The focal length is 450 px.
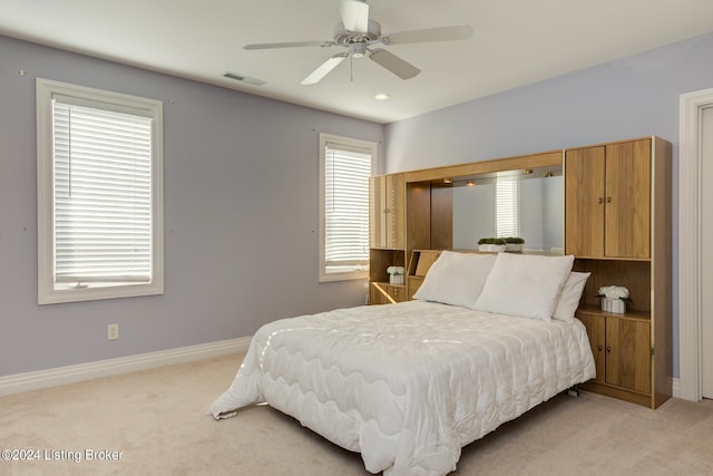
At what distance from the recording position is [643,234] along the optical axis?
3053 mm

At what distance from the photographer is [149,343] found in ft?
12.7

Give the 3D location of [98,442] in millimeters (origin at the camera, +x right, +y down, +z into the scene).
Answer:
(-1456, 1151, 2523)

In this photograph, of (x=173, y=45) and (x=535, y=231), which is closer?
(x=173, y=45)

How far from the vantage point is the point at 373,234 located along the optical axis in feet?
17.1

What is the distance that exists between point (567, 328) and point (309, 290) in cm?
274

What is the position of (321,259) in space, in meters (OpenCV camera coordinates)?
(-0.40, 0.24, 5.05)

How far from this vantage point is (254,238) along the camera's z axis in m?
4.54

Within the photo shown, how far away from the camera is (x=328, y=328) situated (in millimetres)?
2824

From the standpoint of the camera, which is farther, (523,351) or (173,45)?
(173,45)

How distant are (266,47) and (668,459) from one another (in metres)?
3.12

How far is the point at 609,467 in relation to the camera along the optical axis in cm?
226

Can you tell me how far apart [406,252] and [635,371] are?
2.35m

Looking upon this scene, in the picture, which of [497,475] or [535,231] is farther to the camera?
[535,231]

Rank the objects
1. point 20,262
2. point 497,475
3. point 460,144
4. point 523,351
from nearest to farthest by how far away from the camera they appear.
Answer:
point 497,475
point 523,351
point 20,262
point 460,144

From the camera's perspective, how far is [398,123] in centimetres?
551

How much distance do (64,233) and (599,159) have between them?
4081mm

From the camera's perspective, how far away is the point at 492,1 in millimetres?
2676

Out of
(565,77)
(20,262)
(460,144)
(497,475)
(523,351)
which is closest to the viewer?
(497,475)

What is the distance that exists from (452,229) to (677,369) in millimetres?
2308

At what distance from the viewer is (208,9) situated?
2.77 metres

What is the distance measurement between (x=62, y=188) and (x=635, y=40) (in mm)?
4398

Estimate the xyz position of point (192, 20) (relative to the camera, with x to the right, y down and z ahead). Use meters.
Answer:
(-1.07, -1.42, 2.92)
